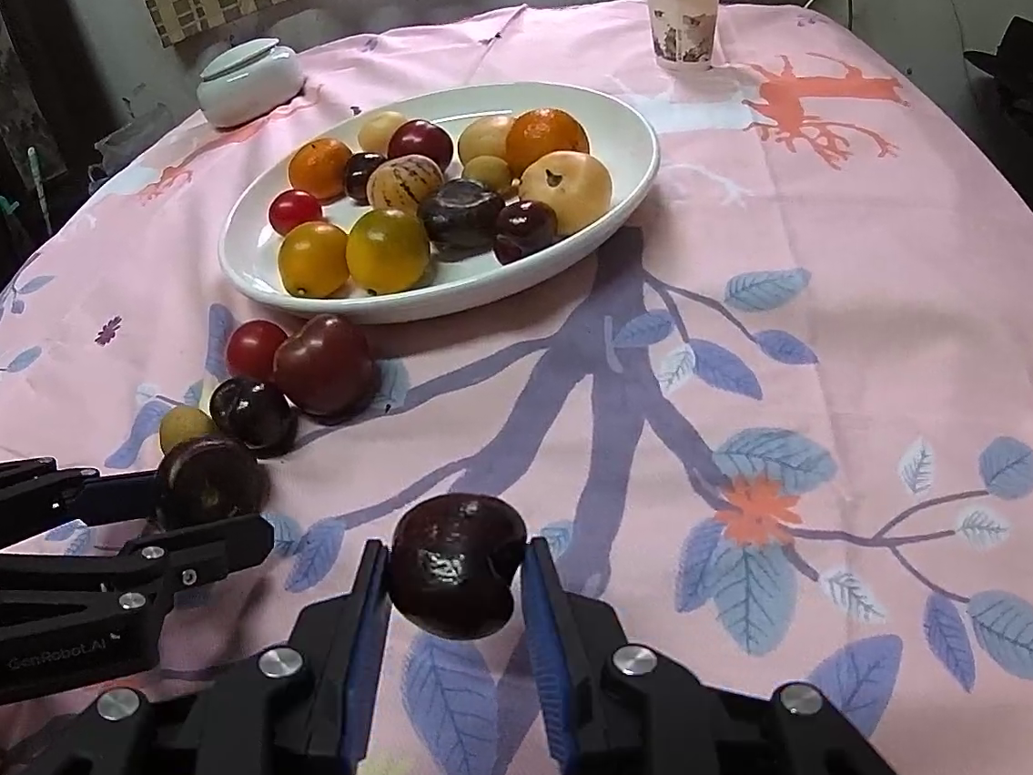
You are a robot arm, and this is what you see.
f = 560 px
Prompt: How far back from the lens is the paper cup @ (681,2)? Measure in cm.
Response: 34.5

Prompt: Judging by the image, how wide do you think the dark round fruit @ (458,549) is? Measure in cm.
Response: 2.6

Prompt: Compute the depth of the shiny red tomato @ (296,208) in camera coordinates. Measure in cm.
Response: 30.4

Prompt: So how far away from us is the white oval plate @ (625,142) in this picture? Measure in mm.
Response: 283

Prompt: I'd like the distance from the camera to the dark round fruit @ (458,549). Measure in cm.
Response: 11.3

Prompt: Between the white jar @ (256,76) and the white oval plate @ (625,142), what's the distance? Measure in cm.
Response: 48.5

